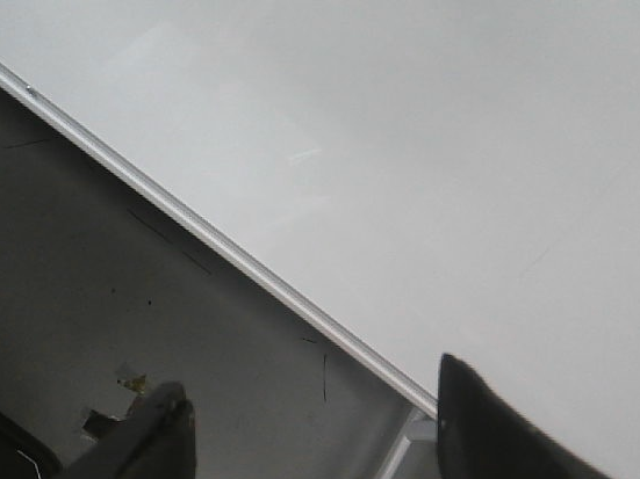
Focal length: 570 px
Is the whiteboard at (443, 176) beyond where the jaws end up after a 40cm advance along their pointing direction?
Options: No | Yes
No
Sideways adjustment for the whiteboard?
Options: 8cm to the right | 8cm to the left
8cm to the right
